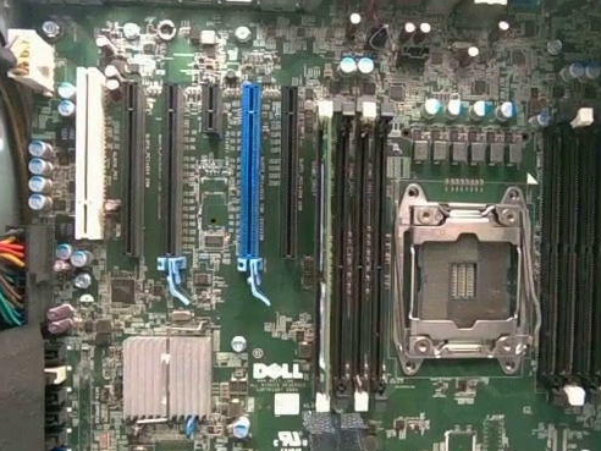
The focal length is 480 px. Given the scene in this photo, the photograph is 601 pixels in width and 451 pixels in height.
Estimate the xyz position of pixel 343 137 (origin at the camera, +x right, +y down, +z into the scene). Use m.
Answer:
(0.023, -0.046, 0.257)

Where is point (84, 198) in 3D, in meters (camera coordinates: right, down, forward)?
(-0.108, -0.013, 0.244)

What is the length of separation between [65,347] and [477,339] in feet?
0.73

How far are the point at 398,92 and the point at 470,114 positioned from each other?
0.136 feet

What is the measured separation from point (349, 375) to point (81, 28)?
9.21 inches

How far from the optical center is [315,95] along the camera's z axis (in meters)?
0.26

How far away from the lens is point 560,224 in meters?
0.26

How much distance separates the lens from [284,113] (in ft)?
0.83

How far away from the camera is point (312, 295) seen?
0.26 metres

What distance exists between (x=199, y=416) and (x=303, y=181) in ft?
0.45

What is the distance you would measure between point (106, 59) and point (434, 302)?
218 mm

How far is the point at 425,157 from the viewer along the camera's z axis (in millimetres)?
258

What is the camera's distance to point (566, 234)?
26.0 centimetres

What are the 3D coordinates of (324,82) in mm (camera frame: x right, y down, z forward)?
(13, -77, 264)

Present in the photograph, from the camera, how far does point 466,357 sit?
25.6 cm

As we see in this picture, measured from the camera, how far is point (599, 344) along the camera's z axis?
25.9 centimetres

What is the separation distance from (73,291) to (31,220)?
0.143 ft

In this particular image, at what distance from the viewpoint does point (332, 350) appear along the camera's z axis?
25.6 centimetres
